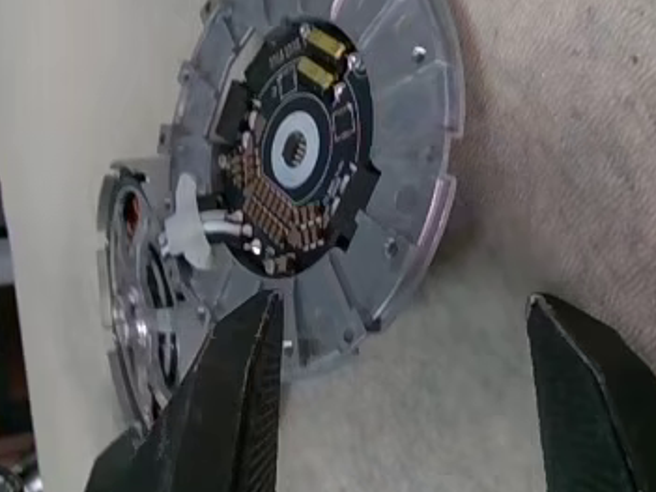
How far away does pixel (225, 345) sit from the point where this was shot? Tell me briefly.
Around 8.5 cm.
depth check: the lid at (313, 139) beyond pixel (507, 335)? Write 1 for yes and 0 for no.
1
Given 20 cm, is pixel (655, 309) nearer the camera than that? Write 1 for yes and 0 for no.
1
